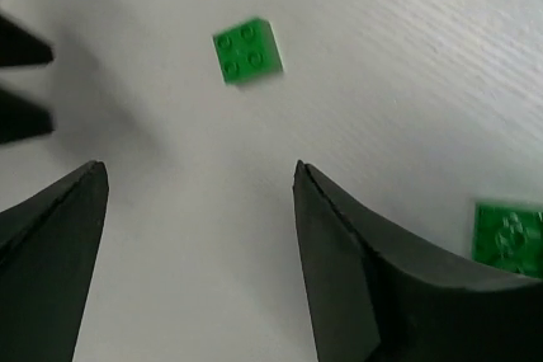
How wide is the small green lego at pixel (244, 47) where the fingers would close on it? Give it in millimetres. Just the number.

35

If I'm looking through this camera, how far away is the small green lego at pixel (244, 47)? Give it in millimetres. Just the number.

295

